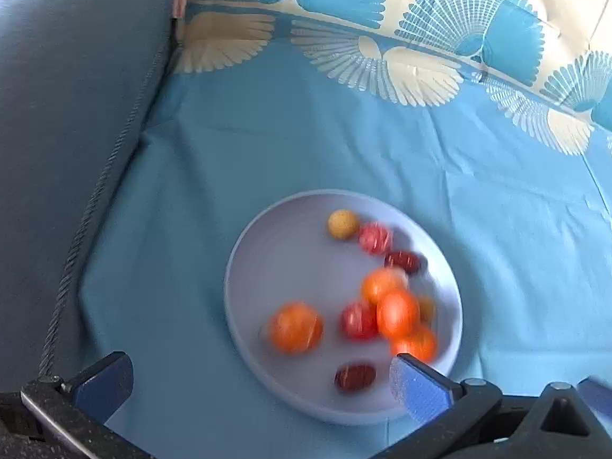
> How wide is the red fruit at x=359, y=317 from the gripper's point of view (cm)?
2.7 cm.
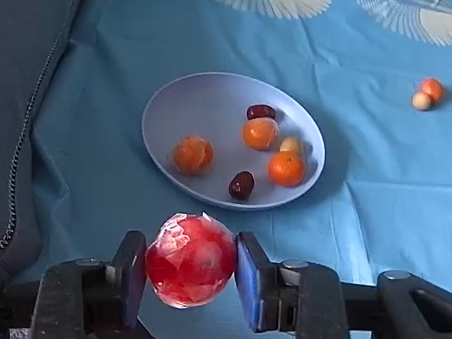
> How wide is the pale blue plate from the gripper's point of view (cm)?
20.1 cm.
